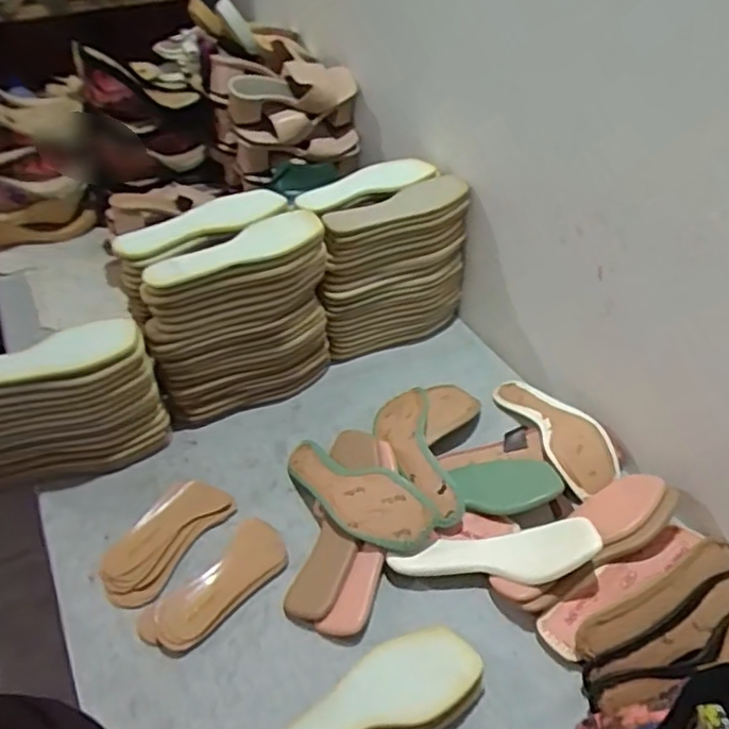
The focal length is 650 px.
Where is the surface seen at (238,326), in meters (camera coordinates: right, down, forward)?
(-0.168, -0.050, 0.872)

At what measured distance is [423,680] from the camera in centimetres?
61.5

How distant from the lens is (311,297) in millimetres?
932

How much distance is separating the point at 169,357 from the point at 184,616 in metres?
0.319

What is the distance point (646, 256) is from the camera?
74.7 cm

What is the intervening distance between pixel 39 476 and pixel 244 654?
345 millimetres

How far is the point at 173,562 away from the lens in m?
0.742

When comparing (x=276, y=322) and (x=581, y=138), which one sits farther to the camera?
(x=581, y=138)

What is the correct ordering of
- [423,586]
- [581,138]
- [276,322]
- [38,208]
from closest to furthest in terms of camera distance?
[423,586]
[276,322]
[581,138]
[38,208]

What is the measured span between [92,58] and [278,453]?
2.395 ft

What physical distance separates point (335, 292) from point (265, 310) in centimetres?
12.5

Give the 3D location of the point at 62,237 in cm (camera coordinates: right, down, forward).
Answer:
(-54.9, -23.1, 118.9)

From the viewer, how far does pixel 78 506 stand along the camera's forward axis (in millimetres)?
808

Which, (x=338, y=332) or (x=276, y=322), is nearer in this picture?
(x=276, y=322)

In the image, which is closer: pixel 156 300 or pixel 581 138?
pixel 156 300

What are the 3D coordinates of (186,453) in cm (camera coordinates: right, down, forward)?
(-23.8, 11.9, 87.5)

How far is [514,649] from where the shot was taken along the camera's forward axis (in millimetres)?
695

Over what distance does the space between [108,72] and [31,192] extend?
0.798 ft

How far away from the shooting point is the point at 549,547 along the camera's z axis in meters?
0.713

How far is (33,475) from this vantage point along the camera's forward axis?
0.802 m

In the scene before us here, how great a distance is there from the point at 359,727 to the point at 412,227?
2.148 ft

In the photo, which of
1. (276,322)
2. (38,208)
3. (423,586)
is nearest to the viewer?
(423,586)

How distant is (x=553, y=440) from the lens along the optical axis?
86.5 centimetres
